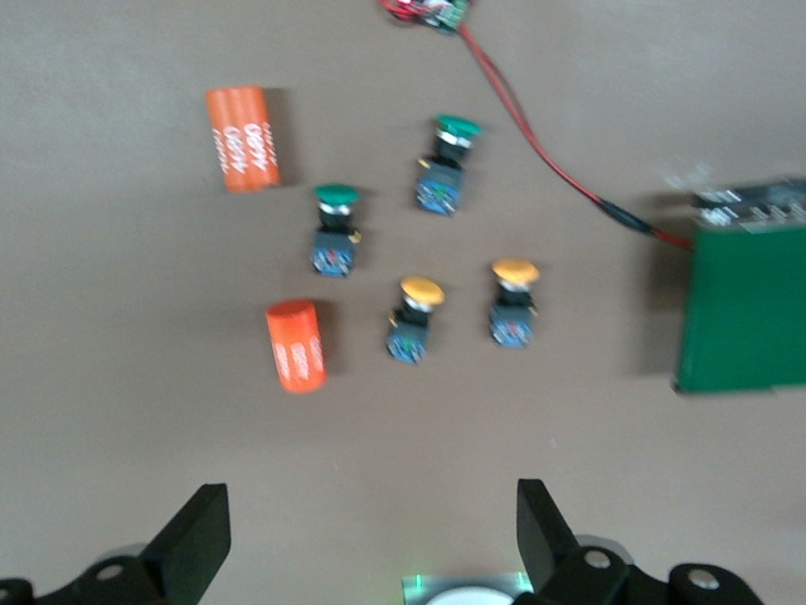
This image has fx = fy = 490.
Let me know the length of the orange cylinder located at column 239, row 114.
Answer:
about 0.081 meters
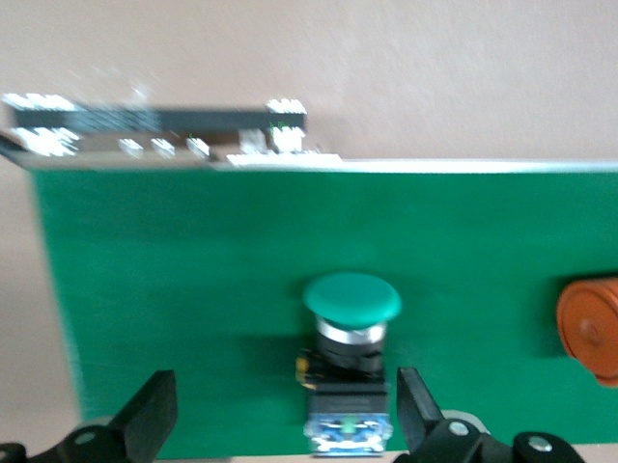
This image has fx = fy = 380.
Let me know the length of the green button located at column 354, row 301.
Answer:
about 0.042 meters
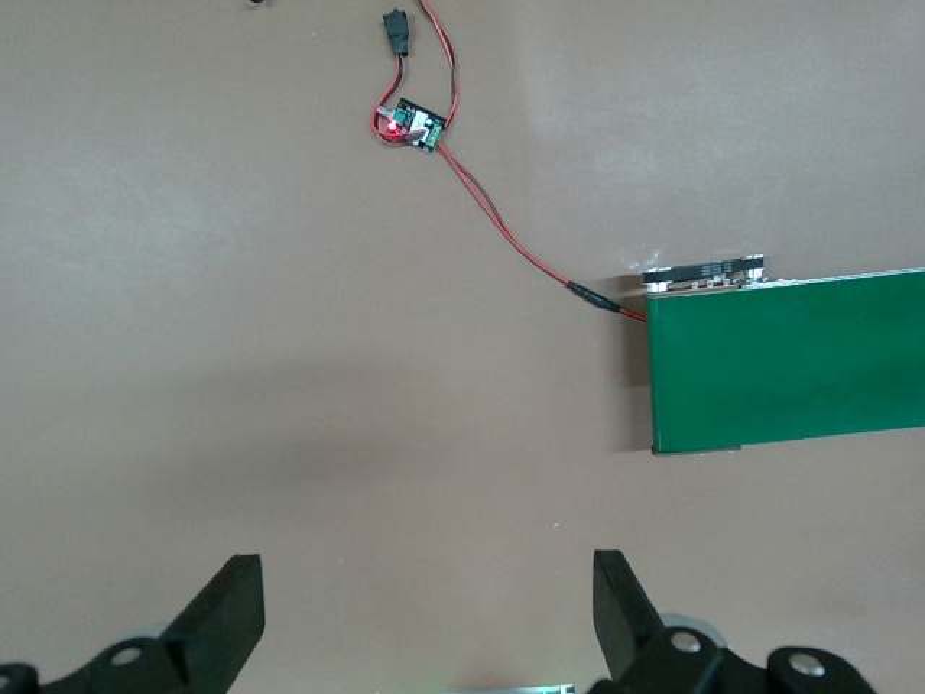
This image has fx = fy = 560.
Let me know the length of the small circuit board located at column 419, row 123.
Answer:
about 0.051 meters
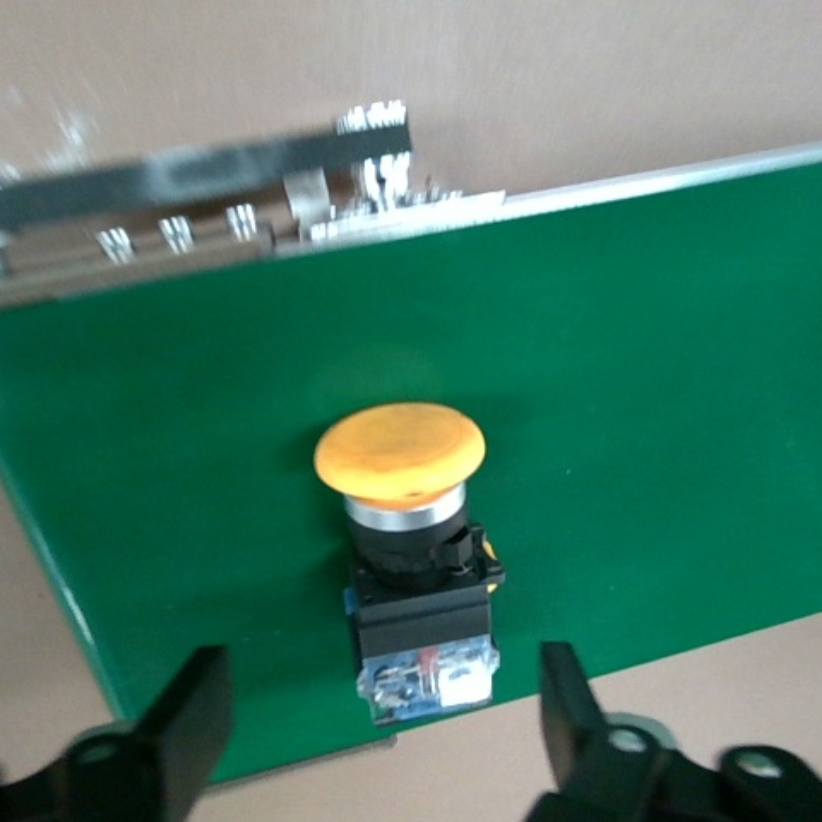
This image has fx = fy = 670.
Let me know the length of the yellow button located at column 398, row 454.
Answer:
about 0.040 meters
